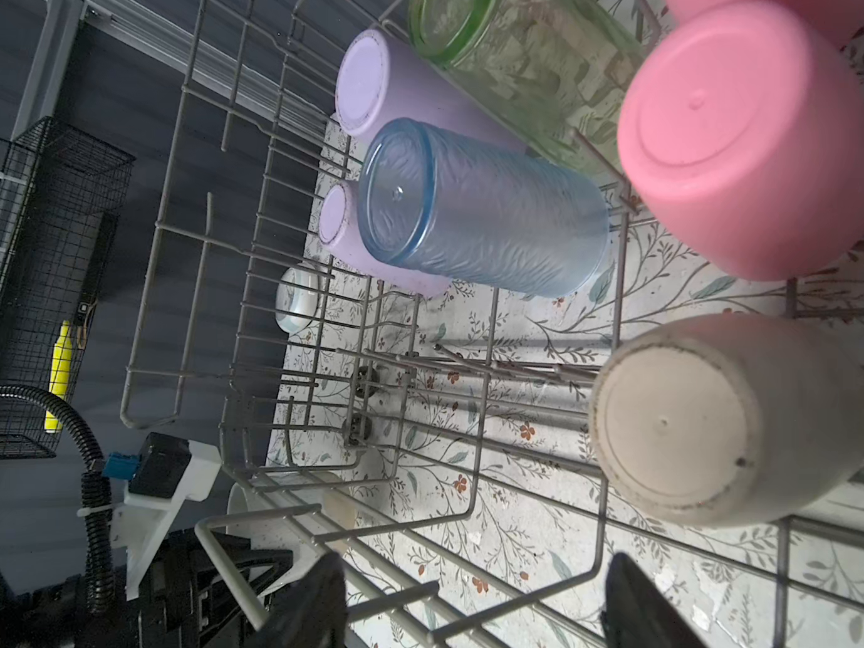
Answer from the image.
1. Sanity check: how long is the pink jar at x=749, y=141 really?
10.6 centimetres
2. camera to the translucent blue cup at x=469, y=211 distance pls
21.4 centimetres
